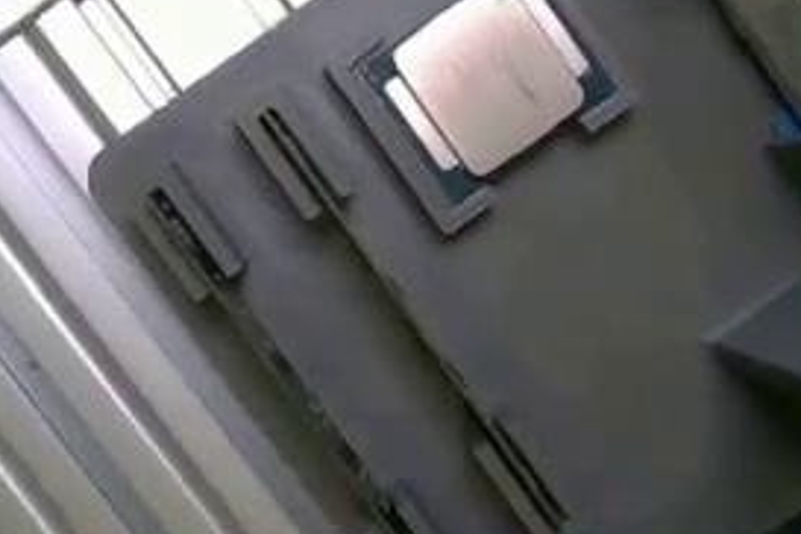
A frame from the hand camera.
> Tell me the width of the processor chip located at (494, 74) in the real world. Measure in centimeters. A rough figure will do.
5 cm
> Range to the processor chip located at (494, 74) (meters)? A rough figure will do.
0.31 m
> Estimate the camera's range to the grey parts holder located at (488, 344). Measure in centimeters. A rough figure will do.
33 cm
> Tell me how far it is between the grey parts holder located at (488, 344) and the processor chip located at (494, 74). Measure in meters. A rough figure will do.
0.08 m
